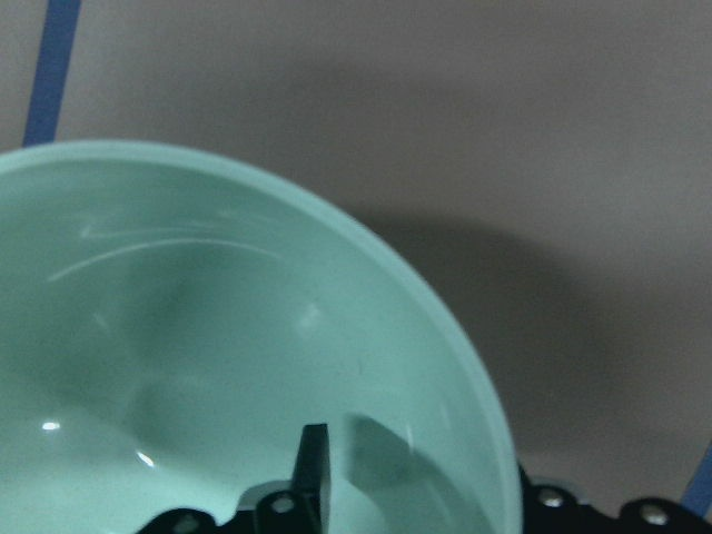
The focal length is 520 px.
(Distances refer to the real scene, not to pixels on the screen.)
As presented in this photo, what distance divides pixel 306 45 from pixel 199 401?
0.111 m

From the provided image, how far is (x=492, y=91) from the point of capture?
0.485 feet

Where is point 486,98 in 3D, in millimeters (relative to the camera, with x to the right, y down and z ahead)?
(37, -49, 148)

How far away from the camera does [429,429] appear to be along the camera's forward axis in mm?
150

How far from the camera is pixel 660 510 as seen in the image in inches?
4.07

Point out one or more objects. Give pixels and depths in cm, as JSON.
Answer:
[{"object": "green bowl", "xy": [221, 334], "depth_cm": 15.6}]

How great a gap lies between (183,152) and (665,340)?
0.159 metres

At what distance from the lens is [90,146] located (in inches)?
5.95

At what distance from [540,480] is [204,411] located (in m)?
0.098

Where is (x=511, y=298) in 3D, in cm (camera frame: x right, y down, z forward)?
(4.7, 0.9, 16.0)

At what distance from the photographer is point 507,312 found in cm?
16.1

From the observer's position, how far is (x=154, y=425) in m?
0.159

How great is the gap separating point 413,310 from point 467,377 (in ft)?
0.094

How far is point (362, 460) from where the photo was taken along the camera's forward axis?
0.509 feet

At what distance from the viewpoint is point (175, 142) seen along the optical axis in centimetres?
15.8
